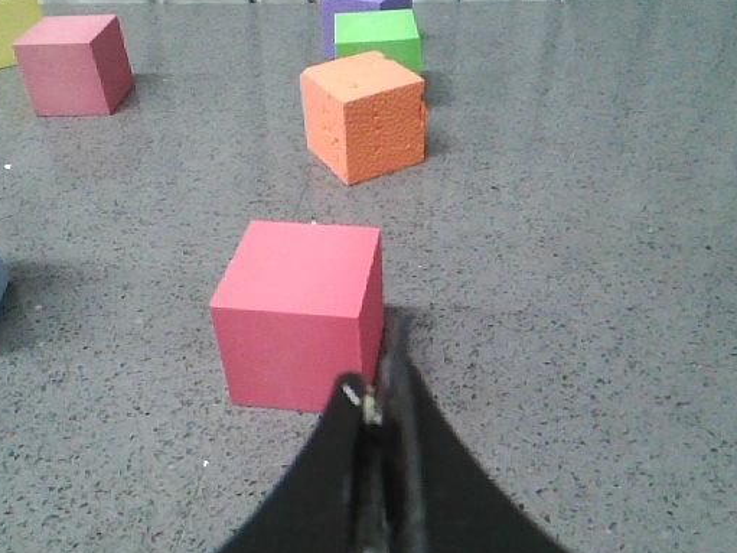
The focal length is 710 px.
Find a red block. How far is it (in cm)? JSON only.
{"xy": [299, 298], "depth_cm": 28.6}
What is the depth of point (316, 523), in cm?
7.3
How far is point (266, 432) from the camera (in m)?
0.307
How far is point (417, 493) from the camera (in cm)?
7.8
